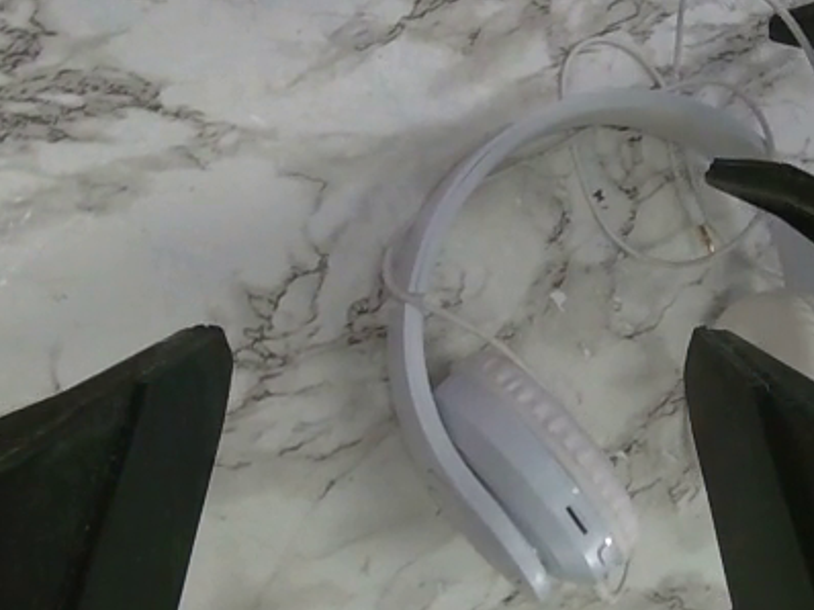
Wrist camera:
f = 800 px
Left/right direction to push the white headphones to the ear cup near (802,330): right.
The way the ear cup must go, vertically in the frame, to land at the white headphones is down.
